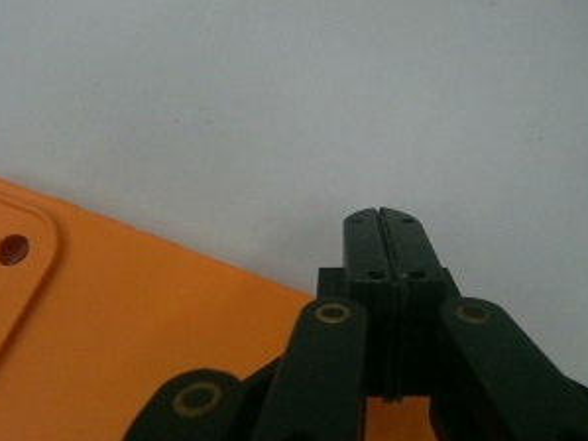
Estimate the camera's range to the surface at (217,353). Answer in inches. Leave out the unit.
3.8
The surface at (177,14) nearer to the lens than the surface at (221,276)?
No.
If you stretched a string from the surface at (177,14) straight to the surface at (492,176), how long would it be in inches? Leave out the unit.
4.5
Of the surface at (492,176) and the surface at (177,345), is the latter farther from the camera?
No.
